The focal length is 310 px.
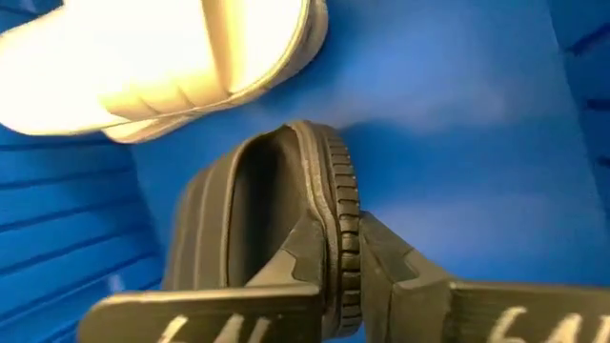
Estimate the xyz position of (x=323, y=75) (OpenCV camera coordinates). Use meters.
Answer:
(0.009, -0.072, 0.230)

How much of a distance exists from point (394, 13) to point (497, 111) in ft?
0.30

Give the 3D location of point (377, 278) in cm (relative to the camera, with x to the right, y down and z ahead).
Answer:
(1.6, 2.6, 7.4)

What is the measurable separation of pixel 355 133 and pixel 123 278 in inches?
9.60

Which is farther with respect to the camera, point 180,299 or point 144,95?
point 144,95

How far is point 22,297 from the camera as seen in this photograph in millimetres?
219

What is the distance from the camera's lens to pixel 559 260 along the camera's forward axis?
0.621 ft

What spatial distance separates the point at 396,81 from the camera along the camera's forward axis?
210mm

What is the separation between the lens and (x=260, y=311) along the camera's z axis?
3.5cm

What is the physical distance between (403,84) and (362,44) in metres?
0.04

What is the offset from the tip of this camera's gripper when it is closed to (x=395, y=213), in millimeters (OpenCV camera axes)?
(49, 12, 115)

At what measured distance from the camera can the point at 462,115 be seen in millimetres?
198

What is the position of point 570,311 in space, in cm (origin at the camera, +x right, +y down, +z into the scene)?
(3.0, 1.6, 3.6)

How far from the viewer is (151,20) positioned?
6.17 inches

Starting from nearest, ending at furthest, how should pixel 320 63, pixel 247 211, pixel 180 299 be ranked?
pixel 180 299 < pixel 247 211 < pixel 320 63

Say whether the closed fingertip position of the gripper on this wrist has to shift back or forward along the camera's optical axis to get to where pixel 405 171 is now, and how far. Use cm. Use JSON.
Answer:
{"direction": "forward", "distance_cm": 10.8}

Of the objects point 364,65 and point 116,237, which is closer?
point 364,65

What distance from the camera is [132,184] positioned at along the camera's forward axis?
31.4cm

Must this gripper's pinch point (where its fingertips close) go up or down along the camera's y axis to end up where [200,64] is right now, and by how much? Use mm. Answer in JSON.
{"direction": "up", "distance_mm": 75}

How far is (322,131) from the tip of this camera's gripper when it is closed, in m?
0.04

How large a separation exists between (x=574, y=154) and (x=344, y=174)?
0.16 m

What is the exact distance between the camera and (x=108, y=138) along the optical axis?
305mm

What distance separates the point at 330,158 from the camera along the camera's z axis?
0.368 feet

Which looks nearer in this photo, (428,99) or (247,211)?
(247,211)

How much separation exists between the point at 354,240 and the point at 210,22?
13.4 cm

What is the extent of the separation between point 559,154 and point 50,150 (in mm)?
379

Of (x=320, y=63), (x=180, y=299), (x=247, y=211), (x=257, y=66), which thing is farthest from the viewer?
(x=320, y=63)
